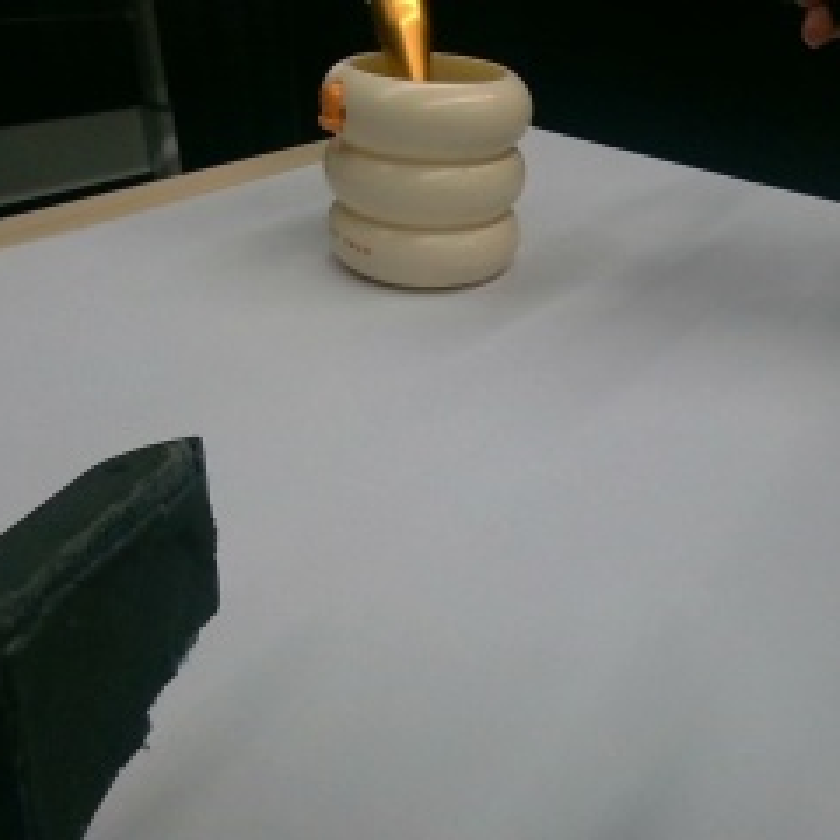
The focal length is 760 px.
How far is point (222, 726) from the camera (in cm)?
18.5
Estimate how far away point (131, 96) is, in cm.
175.4
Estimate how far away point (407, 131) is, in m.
0.340
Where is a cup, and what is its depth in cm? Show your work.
Location: (425, 166)
Endpoints: (410, 286), (431, 56)
Size in the image = √((431 − 410)² + (286 − 56)²) = 231 px
Real size ≈ 11.7 cm
Depth = focal length × real size / size in the image = 760 × 11.7 / 231 = 38.5 cm
